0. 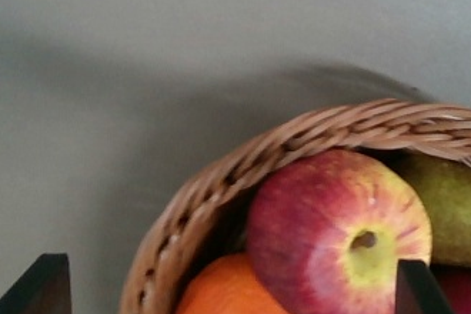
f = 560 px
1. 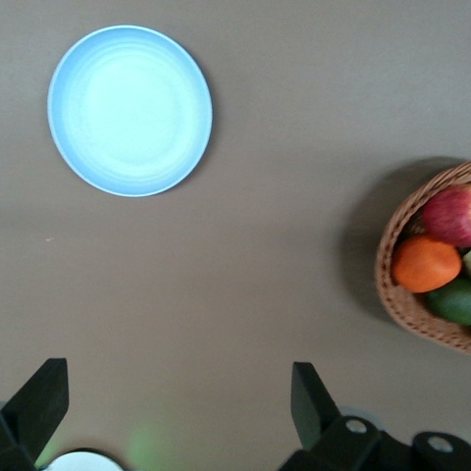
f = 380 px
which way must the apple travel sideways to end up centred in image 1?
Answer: Left
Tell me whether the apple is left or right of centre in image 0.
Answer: Right
